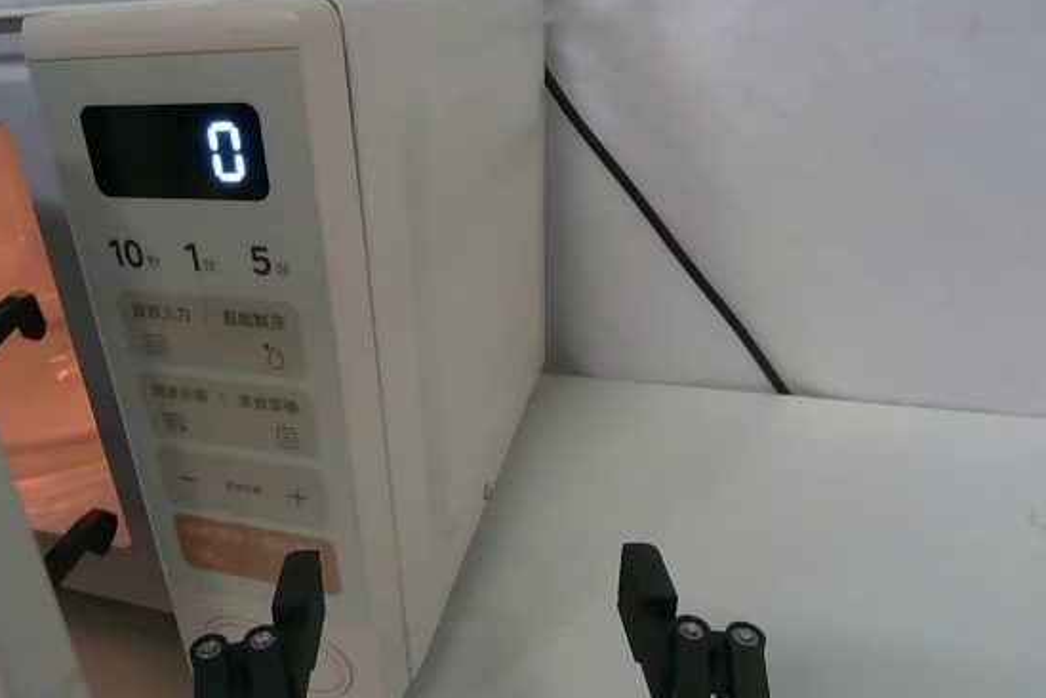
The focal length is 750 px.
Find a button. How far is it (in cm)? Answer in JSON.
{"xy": [332, 672], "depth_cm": 25.8}
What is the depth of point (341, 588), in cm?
23.9
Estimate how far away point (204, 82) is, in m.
0.178
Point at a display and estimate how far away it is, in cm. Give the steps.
Position in the image: (180, 149)
Endpoints: (175, 105), (175, 199)
Span in pixels = 199 - 105 = 94 px
Physical span: about 2.4 cm
Distance = focal length * physical span / span in pixels = 750 * 2.4 / 94 = 19.1 cm
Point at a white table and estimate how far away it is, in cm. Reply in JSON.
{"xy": [818, 548], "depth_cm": 35.9}
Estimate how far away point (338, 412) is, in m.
0.209
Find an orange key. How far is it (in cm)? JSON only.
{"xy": [256, 552], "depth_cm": 24.3}
